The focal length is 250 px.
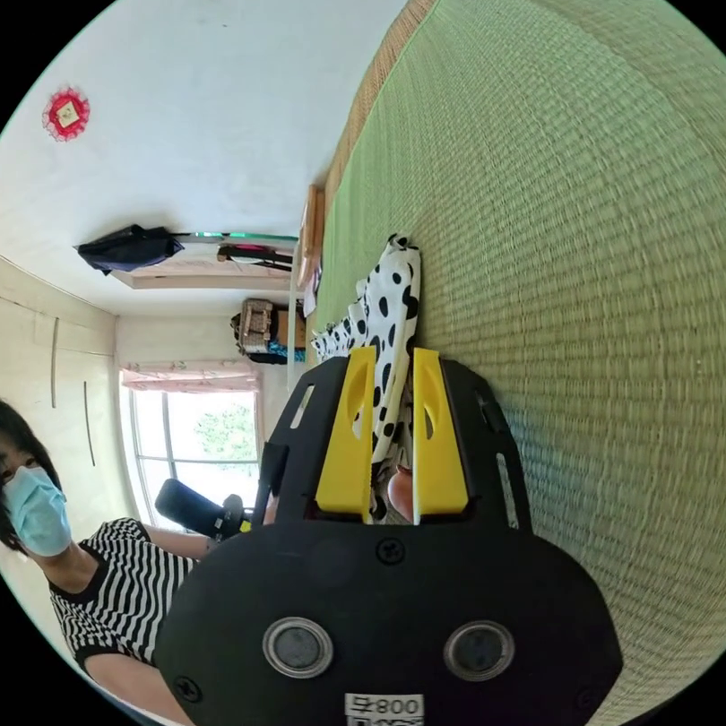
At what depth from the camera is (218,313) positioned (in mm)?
3039

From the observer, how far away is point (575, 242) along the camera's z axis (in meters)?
0.08

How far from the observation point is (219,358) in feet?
10.38

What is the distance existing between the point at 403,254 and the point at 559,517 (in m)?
0.23

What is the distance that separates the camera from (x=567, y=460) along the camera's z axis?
0.09m

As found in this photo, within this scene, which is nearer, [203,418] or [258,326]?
[258,326]

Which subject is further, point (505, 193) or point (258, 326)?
point (258, 326)

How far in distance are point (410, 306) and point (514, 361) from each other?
11.1 centimetres

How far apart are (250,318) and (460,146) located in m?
2.74

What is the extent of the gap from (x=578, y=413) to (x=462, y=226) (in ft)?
0.50

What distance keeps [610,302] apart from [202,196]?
4.830 ft

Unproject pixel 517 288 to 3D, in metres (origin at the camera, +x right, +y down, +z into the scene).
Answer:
(0.085, -0.042, 0.119)

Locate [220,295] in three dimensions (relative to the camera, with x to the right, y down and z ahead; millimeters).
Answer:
(-1538, -702, 2430)

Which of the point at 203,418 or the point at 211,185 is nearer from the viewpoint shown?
the point at 211,185

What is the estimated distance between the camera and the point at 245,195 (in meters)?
0.99

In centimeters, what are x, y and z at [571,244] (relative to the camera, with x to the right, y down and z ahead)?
(9.6, -5.6, 8.3)

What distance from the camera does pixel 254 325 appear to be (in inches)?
101.15

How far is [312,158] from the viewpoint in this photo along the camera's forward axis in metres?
0.79

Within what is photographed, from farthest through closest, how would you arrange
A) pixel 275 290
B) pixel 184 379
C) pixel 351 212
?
pixel 184 379, pixel 275 290, pixel 351 212

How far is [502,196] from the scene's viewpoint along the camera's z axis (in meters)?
0.12

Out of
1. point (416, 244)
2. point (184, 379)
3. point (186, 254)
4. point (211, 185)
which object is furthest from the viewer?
point (184, 379)

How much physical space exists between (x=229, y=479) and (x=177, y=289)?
2835 millimetres

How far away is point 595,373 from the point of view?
0.08 m
